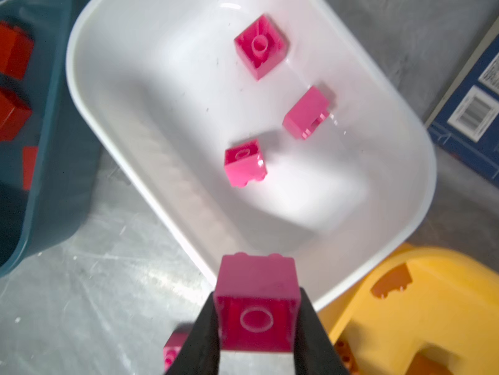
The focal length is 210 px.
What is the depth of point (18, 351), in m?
0.229
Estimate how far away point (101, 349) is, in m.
0.221
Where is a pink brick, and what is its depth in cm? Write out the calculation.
Location: (256, 292)
Opposite edges: (214, 300), (300, 304)
Size in the image = sqrt((300 - 214)^2 + (304 - 300)^2) = 86 px
True size ≈ 3.1 cm
Distance = focal length * true size / size in the image = 210 * 3.1 / 86 = 7.6 cm
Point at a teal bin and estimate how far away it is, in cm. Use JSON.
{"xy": [0, 223], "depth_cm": 22.3}
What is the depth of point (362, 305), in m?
0.195
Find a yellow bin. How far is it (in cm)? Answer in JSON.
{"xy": [448, 311], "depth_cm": 19.0}
